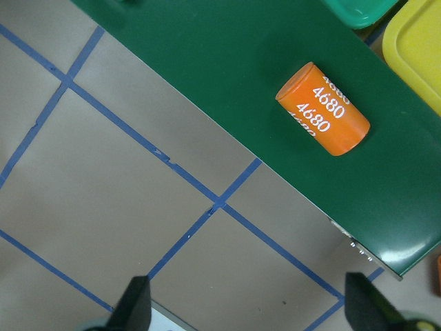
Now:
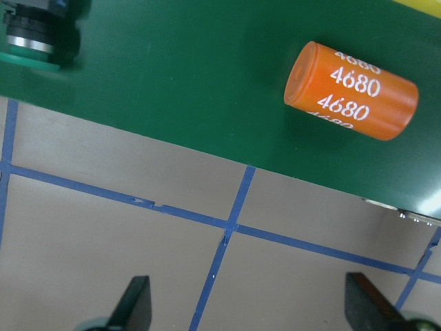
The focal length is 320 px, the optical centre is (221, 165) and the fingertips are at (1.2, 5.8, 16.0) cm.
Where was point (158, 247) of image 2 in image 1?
[156, 194]
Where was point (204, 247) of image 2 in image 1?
[192, 210]
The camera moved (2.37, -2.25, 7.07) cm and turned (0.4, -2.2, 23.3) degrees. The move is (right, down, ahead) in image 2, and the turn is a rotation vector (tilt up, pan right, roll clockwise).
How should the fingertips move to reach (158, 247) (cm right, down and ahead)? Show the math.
Match in image 1: (156, 194)
Lens distortion: small
Without the rotation = (156, 194) rotated by (-0.4, 2.2, -23.3) degrees = (185, 217)
Parallax in y = 217 - 247 = -30 px
Pixels from centre = 217 - 165 = 52 px
Depth = (focal length * move down - pixels from centre * move ahead) / parallax = (320 * (-2.25) - 52 * 7.07) / (-30) = (-720 - 367.64) / (-30) = -1087.64 / (-30) = 36.3 cm
Right of the camera = (x - centre x) * depth / focal length = (158 - 221) * 36.3 / 320 = -7.1 cm
Down from the camera = (y - centre y) * depth / focal length = (247 - 165) * 36.3 / 320 = 9.3 cm
From the fingertips = (right, down, depth) - fingertips = (-7.1, 9.3, 36.3) - (1.2, 5.8, 16.0) = (-8.3, 3.5, 20.3) cm
Between the fingers? no
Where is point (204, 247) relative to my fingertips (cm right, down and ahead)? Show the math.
Match in image 1: (192, 210)
Lens distortion: small
Without the rotation = (192, 210) rotated by (-0.4, 2.2, -23.3) degrees = (225, 217)
Parallax in y = 217 - 247 = -30 px
Pixels from centre = 217 - 165 = 52 px
Depth = (focal length * move down - pixels from centre * move ahead) / parallax = (320 * (-2.25) - 52 * 7.07) / (-30) = (-720 - 367.64) / (-30) = -1087.64 / (-30) = 36.3 cm
Right of the camera = (x - centre x) * depth / focal length = (204 - 221) * 36.3 / 320 = -1.9 cm
Down from the camera = (y - centre y) * depth / focal length = (247 - 165) * 36.3 / 320 = 9.3 cm
From the fingertips = (right, down, depth) - fingertips = (-1.9, 9.3, 36.3) - (1.2, 5.8, 16.0) = (-3.1, 3.5, 20.3) cm
Between the fingers? no
